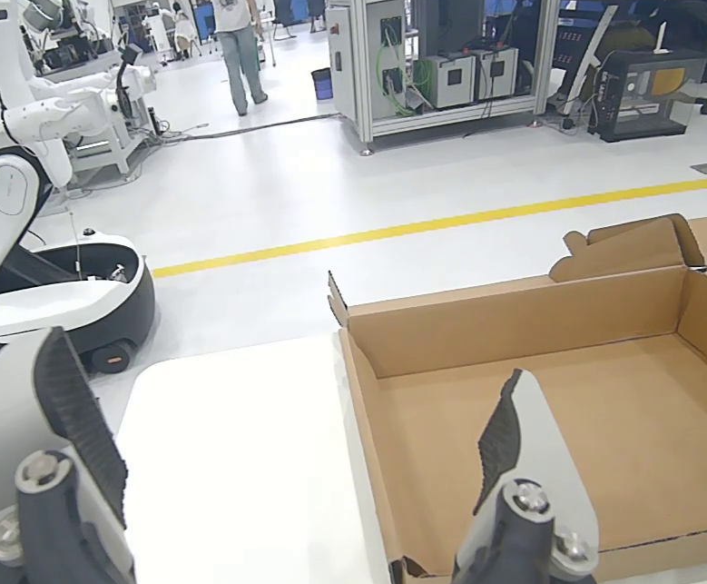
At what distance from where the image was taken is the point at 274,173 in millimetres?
3010

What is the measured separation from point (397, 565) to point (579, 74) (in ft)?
11.308

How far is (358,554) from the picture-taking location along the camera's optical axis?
0.290 metres

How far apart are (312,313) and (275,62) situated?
19.157ft

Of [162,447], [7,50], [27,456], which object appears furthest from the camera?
[7,50]

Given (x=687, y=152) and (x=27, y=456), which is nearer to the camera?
(x=27, y=456)

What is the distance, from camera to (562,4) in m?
3.064

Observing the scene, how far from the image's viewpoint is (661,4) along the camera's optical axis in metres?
2.906

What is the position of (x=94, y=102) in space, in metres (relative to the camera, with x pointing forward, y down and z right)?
(1.008, -0.460, -0.616)

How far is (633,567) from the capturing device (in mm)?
242

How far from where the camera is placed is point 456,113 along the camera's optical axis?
305.5cm

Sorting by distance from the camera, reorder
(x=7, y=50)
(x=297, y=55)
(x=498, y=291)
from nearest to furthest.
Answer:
(x=498, y=291) → (x=7, y=50) → (x=297, y=55)

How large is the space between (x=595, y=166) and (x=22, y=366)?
9.459 feet

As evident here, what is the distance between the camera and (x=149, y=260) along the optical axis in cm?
220.8

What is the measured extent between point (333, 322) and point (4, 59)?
1.277 m

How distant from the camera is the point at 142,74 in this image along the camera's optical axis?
3.599 feet

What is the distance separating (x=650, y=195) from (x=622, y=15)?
5.097 ft

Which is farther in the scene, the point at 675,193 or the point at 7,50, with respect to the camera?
the point at 675,193

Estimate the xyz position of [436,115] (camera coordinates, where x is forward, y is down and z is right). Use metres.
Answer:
(3.034, -1.117, 0.517)

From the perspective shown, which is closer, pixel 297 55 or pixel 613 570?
pixel 613 570

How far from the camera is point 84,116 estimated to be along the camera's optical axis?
1.005 m

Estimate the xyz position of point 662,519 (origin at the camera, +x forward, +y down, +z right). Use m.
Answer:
(0.286, 0.148, 0.203)

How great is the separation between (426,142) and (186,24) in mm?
5820
